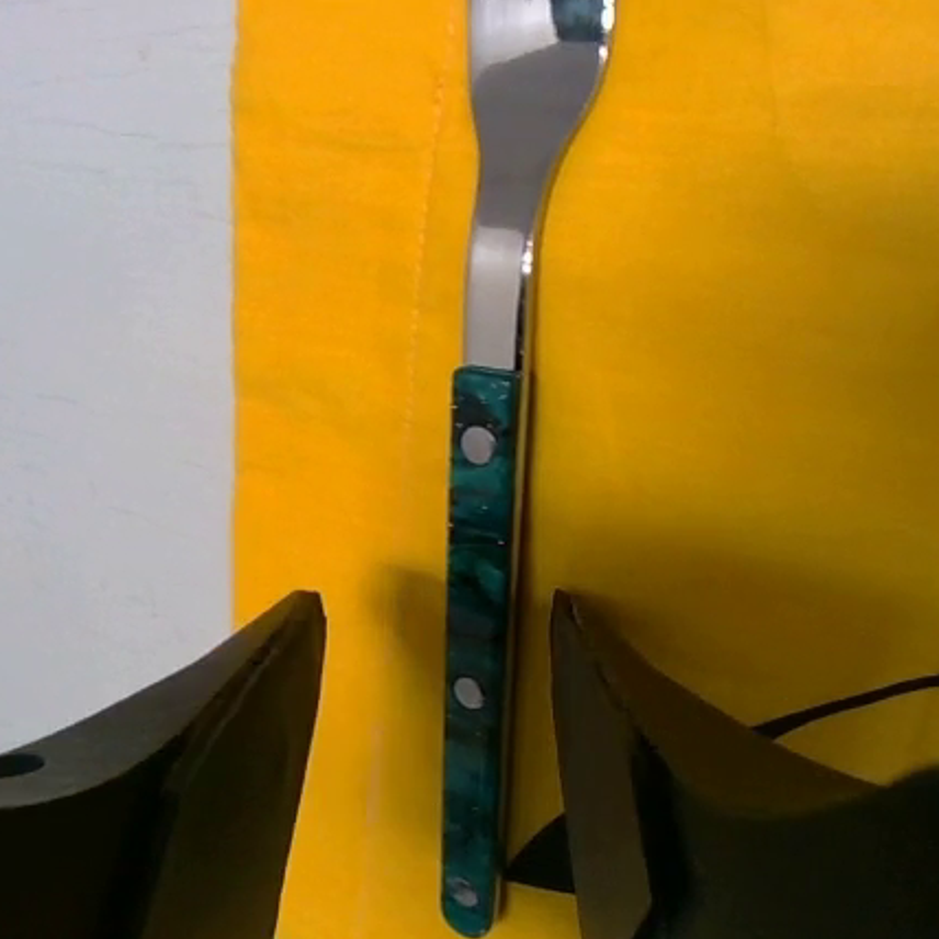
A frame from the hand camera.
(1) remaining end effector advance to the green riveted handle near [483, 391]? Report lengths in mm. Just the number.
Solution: 22
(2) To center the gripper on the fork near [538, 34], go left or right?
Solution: right
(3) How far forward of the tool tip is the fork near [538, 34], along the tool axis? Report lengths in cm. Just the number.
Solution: 5.2
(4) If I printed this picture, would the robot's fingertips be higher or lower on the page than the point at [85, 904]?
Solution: higher
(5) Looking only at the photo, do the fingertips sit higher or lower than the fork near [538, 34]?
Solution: lower
